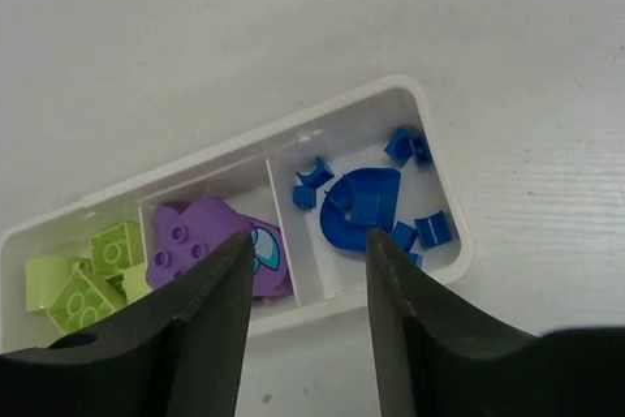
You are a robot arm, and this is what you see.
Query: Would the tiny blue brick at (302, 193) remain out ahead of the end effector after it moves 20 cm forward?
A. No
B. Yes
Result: A.
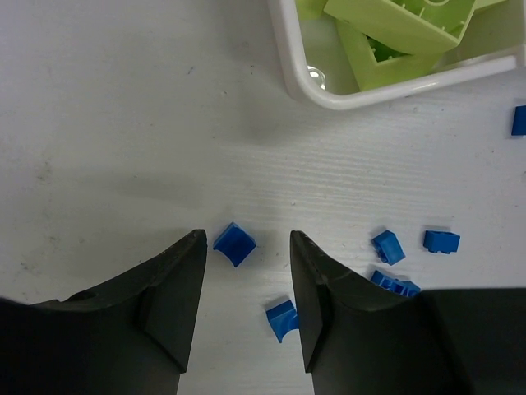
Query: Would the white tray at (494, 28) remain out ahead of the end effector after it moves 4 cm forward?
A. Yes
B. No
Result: A.
